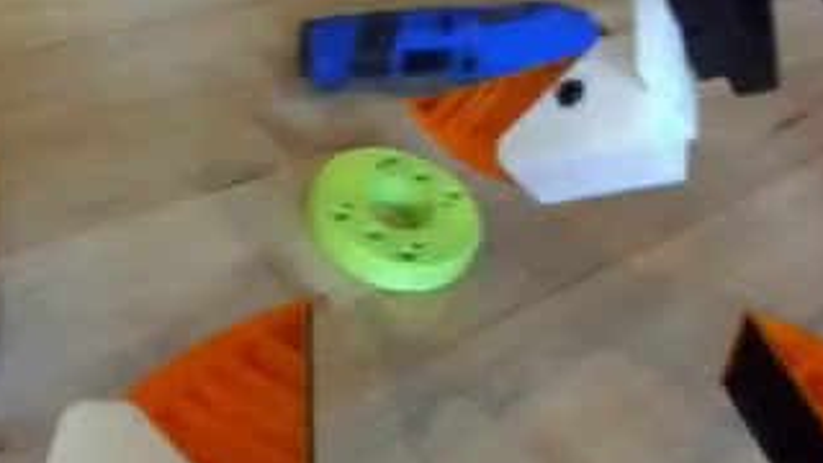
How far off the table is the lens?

13.2 in

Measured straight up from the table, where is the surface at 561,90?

6.4 in

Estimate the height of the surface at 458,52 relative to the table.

1.4 in

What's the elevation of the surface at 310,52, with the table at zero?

0.9 in

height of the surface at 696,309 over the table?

0.0 in

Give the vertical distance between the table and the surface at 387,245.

0.9 in

